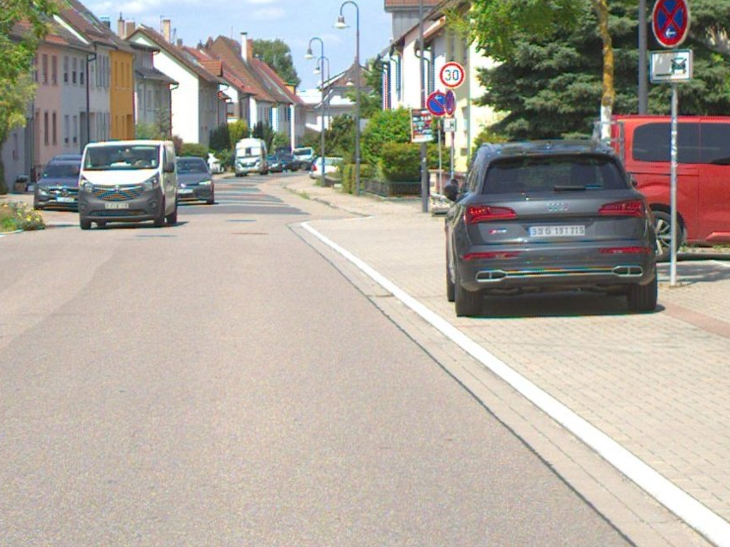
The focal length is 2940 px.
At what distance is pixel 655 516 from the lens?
12.9 meters

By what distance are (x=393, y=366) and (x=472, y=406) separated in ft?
11.7

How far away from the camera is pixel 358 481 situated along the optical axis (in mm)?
14111

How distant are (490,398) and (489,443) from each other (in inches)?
113

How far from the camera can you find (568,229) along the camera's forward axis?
26.9 meters

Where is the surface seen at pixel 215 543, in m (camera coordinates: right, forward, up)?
(-0.59, 11.60, -1.06)

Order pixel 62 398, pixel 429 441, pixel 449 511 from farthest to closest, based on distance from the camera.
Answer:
1. pixel 62 398
2. pixel 429 441
3. pixel 449 511

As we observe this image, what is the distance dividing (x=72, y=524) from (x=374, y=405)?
5939 millimetres

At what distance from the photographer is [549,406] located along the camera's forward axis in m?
18.3

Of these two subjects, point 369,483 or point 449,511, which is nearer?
point 449,511

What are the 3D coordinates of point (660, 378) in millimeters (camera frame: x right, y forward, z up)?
(2002, 20045, -704)

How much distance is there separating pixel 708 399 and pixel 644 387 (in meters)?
0.93

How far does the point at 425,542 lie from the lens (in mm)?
11839

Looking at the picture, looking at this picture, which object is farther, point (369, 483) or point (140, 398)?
point (140, 398)

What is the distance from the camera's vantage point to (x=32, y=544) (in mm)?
11606

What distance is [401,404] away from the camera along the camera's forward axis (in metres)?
18.4

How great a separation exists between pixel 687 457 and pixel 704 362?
6.64 metres

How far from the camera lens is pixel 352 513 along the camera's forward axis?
1274cm

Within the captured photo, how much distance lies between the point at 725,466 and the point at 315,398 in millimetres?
4708

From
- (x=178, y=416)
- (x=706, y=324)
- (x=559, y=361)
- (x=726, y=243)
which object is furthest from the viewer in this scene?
(x=726, y=243)

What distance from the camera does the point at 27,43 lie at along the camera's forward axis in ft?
216

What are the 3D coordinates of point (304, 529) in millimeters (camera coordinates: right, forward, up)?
(-251, 12199, -1053)
